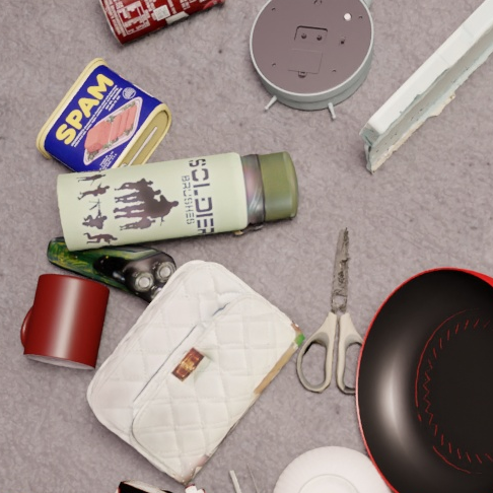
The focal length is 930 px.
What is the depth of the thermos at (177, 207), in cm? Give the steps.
Opposite edges: (58, 213), (297, 184)
True size across the view: about 23.7 cm
Apparent size = sqrt((297 - 58)^2 + (213 - 184)^2) = 241 px
Distance = focal length * true size / apparent size = 930 * 23.7 / 241 = 91.5 cm
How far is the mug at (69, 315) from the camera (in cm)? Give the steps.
Opposite edges: (71, 275), (55, 365)
True size across the view: about 9.3 cm
Apparent size = sqrt((71 - 55)^2 + (365 - 275)^2) = 91 px
Distance = focal length * true size / apparent size = 930 * 9.3 / 91 = 95.0 cm
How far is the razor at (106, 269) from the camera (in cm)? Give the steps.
Opposite edges: (53, 238), (167, 281)
True size across the view: about 12.3 cm
Apparent size = sqrt((167 - 53)^2 + (281 - 238)^2) = 122 px
Distance = focal length * true size / apparent size = 930 * 12.3 / 122 = 93.8 cm
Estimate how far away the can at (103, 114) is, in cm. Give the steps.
Opposite edges: (135, 85), (73, 172)
True size across the view: about 11.1 cm
Apparent size = sqrt((135 - 73)^2 + (172 - 85)^2) = 107 px
Distance = focal length * true size / apparent size = 930 * 11.1 / 107 = 96.5 cm
